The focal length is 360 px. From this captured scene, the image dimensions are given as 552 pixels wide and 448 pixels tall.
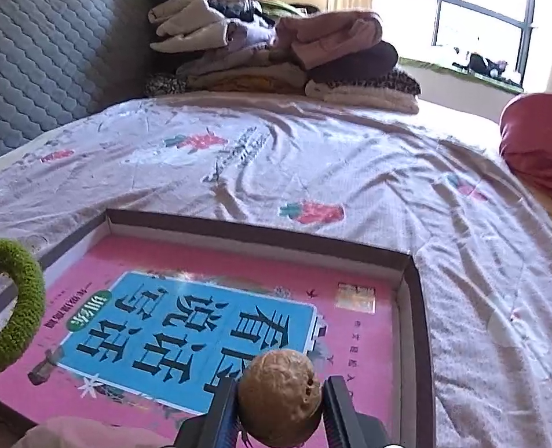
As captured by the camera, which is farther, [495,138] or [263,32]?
[263,32]

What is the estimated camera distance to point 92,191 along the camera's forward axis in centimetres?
43.5

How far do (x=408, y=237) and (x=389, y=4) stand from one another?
331.7 centimetres

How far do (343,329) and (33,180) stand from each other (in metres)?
0.526

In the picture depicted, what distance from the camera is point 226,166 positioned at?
507mm

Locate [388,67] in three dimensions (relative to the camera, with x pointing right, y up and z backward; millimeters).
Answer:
(362, 539, -1070)

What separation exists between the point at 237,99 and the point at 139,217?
0.624 meters

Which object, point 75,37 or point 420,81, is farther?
point 420,81

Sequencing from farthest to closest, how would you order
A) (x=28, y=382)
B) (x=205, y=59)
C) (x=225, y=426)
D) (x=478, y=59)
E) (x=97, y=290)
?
(x=478, y=59) → (x=205, y=59) → (x=97, y=290) → (x=28, y=382) → (x=225, y=426)

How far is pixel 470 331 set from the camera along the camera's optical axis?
0.243 metres

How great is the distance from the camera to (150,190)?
43.3 cm

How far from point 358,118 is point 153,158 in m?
0.474

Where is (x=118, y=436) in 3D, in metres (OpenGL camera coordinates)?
(-0.062, -0.079, -0.109)

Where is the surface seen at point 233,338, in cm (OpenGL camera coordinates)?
(-2.9, -7.6, -22.7)

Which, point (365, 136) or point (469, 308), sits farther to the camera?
point (365, 136)

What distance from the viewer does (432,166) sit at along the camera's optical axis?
1.836 feet

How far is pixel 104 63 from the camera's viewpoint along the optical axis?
1031 mm

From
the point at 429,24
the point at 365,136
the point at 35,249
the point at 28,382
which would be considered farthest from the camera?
the point at 429,24

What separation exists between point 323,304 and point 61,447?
0.207 m

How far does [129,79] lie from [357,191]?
1073mm

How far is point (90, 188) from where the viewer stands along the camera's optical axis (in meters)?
0.441

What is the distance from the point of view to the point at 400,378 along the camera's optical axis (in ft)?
0.647

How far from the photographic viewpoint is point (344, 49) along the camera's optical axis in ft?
3.442
